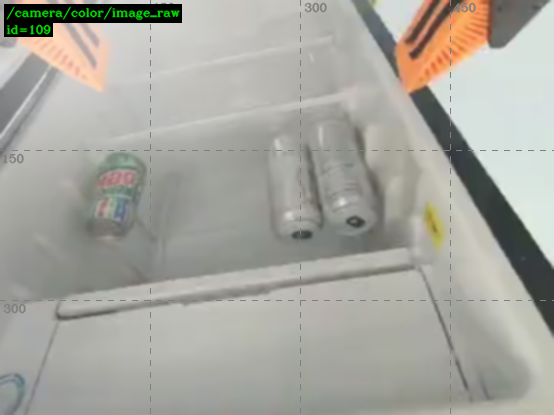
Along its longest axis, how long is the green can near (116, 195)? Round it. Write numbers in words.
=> Five inches
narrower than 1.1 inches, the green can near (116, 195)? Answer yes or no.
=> No
